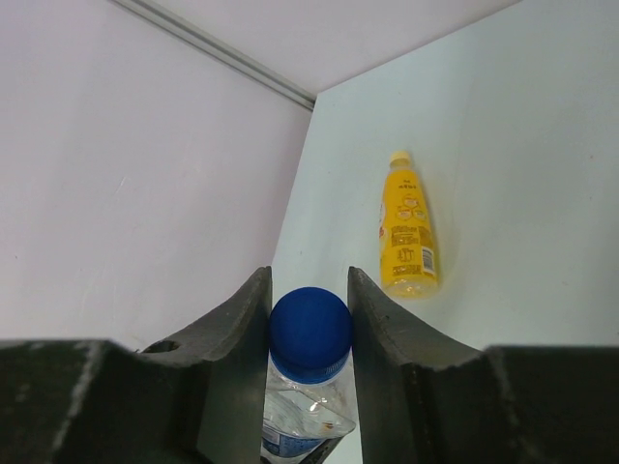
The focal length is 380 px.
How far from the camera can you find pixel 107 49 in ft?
2.251

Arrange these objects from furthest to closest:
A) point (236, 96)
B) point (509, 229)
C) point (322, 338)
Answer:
point (236, 96) → point (509, 229) → point (322, 338)

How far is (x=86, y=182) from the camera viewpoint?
2.230ft

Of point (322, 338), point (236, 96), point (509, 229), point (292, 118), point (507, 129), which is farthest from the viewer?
point (292, 118)

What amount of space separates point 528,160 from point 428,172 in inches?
5.52

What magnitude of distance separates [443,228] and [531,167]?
12.4 centimetres

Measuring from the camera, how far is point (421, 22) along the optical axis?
0.581m

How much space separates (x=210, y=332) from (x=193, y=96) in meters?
0.792

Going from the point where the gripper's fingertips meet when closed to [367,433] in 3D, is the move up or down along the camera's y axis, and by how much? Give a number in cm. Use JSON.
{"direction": "down", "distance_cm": 3.5}

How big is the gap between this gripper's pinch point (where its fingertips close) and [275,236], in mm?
759

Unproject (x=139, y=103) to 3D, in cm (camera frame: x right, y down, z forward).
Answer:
(-33.6, -25.2, 72.3)

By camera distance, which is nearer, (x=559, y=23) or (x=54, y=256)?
(x=559, y=23)

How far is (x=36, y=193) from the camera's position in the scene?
2.092 feet

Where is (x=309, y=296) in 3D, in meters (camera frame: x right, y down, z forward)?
(-0.002, 0.021, 0.131)

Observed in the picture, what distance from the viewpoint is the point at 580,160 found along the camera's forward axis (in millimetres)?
379

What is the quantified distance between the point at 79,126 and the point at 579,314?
0.786 m

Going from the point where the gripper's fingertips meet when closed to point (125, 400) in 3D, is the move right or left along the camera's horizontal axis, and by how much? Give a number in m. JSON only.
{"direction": "left", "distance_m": 0.020}

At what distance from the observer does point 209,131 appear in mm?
802

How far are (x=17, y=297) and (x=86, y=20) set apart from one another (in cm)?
49.7

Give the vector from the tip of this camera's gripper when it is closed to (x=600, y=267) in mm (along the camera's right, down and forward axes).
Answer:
(262, 13, 192)

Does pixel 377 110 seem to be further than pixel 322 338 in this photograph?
Yes

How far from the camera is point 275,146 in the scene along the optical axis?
892mm

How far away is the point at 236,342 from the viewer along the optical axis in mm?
81

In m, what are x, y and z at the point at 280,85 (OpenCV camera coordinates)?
(-0.076, -0.343, 0.869)

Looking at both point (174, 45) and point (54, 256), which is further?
point (174, 45)

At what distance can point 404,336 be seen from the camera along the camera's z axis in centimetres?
8.2

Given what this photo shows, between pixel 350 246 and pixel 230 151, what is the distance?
1.226 feet
